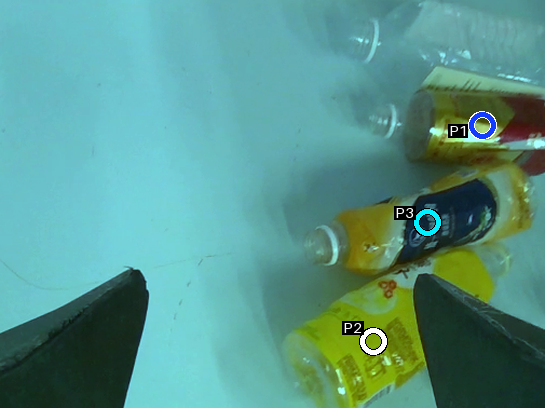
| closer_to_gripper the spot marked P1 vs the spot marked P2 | The spot marked P2. |
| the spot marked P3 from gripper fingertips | 0.235m. |
